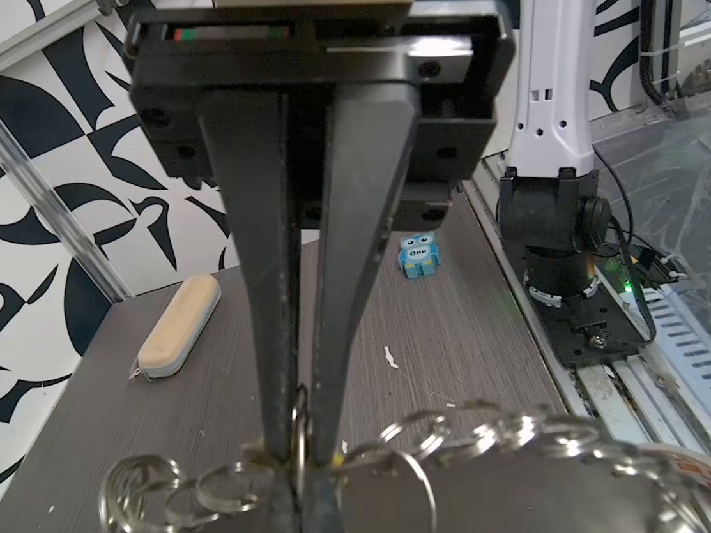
[request] Range to the surface at [96, 241]? Use cm. Answer in a sentence.
[reply] Relative to the camera, the surface at [96, 241] sits at a depth of 81.7 cm.
[request] I'd like to know the distance between the surface at [96, 241] and the surface at [691, 293]. Use cm. Answer in a sentence.
[reply] The actual distance between the surface at [96, 241] and the surface at [691, 293] is close to 92.9 cm.
[request] The surface at [15, 372] is how far from the camera? Use cm. Answer in a sentence.
[reply] Along the camera's viewing axis, the surface at [15, 372] is 63.1 cm out.
[request] what depth is the surface at [227, 200] at
Use cm. Tell me briefly.
[reply] The scene depth at the surface at [227, 200] is 9.4 cm.
[request] Need depth of the surface at [691, 293] from the camera. Use cm. Answer in a sentence.
[reply] The surface at [691, 293] has a depth from the camera of 46.5 cm.
[request] what depth is the surface at [373, 143] at
Use cm. Answer in a sentence.
[reply] Seen from the camera, the surface at [373, 143] lies at a depth of 9.8 cm.
[request] Depth of the surface at [398, 370] from the viewer? Use cm. Answer in a sentence.
[reply] Relative to the camera, the surface at [398, 370] sits at a depth of 50.1 cm.
